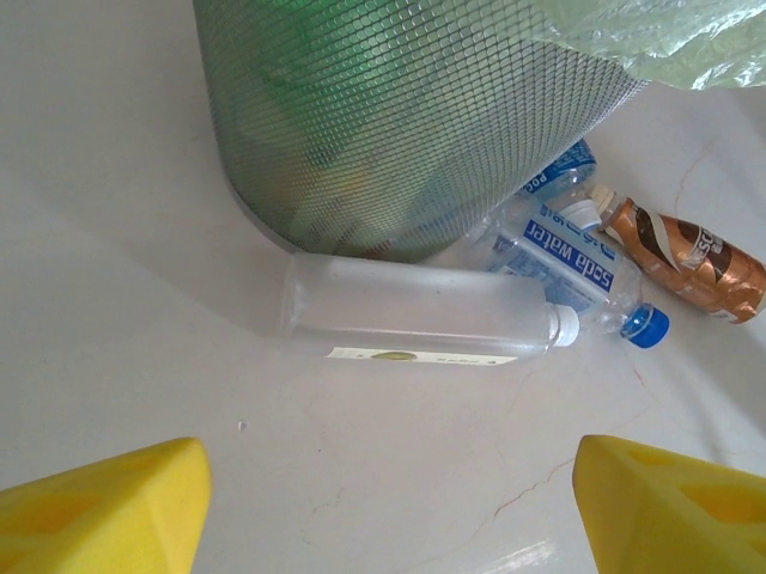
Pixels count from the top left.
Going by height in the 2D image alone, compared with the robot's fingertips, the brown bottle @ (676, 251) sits higher.
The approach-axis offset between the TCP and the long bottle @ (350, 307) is 18.9 cm.
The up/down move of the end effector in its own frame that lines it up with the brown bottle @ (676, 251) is 6.4 cm down.
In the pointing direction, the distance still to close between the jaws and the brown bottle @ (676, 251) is 28.0 cm.
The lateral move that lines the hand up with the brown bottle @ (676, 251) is 23.0 cm right.
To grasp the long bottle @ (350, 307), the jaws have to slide left.
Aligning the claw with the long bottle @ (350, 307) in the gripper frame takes 2.4 cm left and 6.7 cm down.
